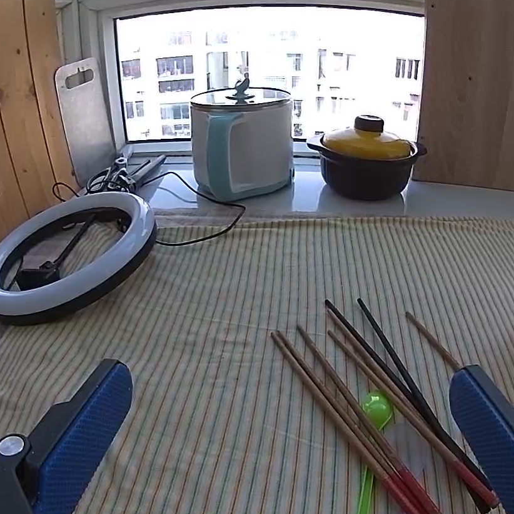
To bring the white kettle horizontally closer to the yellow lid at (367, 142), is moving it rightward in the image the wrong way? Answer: no
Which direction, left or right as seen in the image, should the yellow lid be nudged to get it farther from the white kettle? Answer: right
